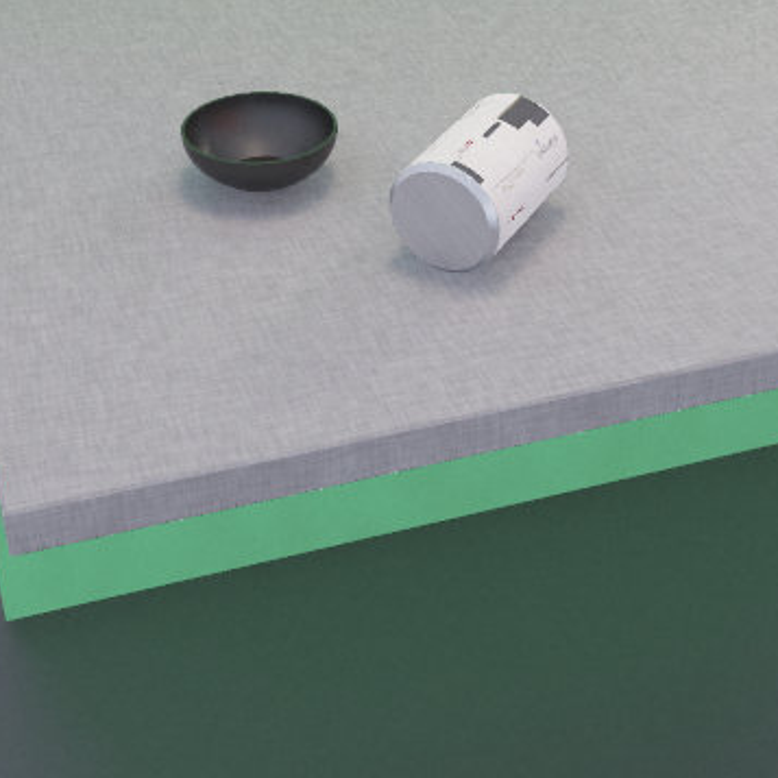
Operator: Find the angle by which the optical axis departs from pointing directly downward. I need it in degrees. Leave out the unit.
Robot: 53
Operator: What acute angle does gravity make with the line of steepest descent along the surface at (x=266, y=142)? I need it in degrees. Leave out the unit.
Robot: 53
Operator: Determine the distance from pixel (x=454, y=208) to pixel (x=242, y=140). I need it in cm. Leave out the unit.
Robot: 21.1
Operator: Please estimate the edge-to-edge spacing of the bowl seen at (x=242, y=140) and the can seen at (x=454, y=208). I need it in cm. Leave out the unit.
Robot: 7.1
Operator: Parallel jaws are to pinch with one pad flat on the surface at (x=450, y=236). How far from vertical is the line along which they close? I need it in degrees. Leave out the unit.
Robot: 90
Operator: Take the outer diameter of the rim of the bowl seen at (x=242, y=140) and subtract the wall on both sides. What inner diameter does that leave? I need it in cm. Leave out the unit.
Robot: 9.6
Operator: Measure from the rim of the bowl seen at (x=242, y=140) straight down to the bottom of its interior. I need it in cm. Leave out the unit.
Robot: 3.4
